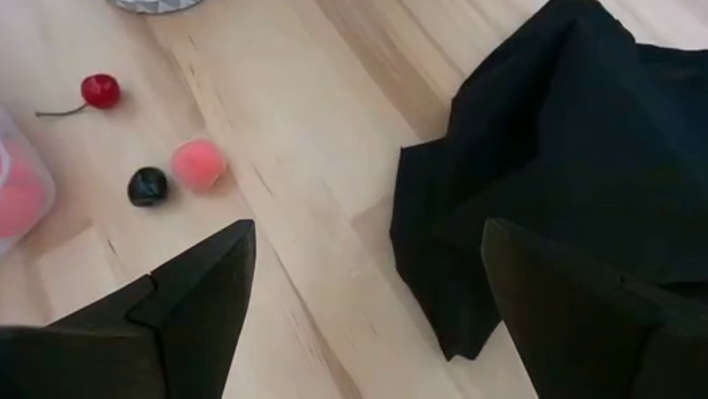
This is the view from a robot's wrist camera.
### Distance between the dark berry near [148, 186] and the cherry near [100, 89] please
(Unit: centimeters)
8.0 centimeters

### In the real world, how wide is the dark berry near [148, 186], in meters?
0.023 meters

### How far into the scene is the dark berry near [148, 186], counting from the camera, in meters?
0.260 meters

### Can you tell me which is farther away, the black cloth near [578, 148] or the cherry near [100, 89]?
the cherry

